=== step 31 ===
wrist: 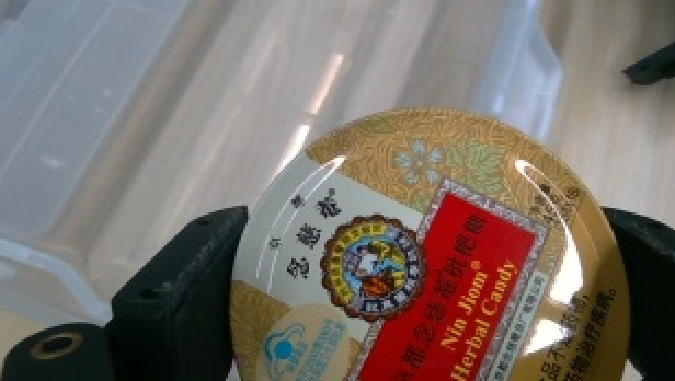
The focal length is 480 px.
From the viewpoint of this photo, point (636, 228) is 82mm away.
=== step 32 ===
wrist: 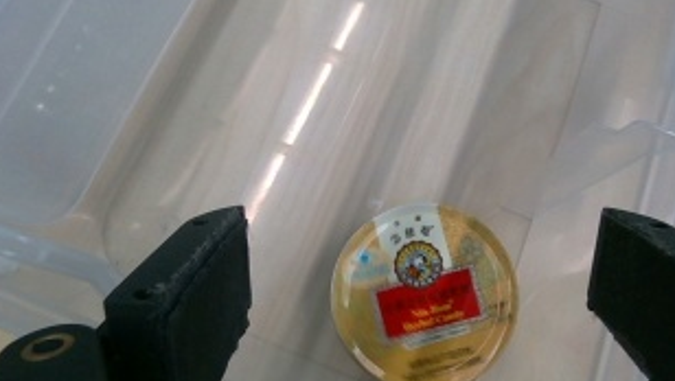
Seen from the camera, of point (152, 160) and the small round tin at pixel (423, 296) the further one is point (152, 160).
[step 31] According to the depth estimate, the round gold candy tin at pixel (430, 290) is 78mm from the camera.
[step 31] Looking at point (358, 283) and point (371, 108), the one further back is point (371, 108).
